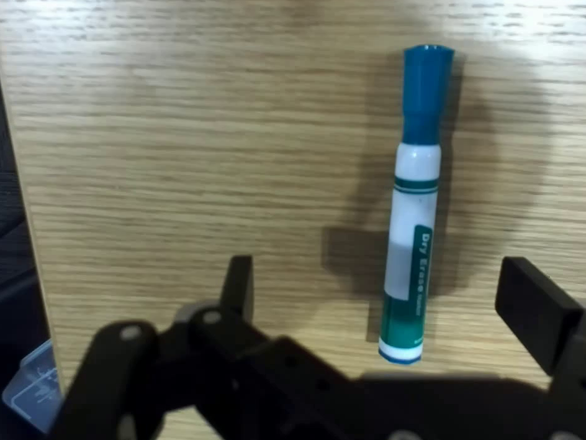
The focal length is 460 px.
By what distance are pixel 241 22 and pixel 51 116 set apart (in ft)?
0.302

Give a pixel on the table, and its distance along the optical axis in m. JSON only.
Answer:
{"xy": [166, 151], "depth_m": 0.199}

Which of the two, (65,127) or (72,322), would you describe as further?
(72,322)

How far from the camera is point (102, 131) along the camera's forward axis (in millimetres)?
198

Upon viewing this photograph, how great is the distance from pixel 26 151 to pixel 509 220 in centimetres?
21.5

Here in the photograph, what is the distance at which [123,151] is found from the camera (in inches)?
7.89

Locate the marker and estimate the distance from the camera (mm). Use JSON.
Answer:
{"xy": [414, 210], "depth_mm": 181}

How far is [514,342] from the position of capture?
0.220 metres

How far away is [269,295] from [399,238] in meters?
0.071

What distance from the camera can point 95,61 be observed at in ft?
0.616

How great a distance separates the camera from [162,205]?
20.8 centimetres

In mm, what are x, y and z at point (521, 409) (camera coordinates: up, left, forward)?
(-36, -43, 86)

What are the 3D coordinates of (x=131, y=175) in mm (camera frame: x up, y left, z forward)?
(20, 73, 204)

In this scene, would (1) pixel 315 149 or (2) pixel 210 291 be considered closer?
(1) pixel 315 149

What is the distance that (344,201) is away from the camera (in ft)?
0.659

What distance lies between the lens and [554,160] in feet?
0.616

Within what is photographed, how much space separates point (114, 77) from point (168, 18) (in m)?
0.034

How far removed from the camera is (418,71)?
165mm

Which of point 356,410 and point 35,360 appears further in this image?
point 35,360
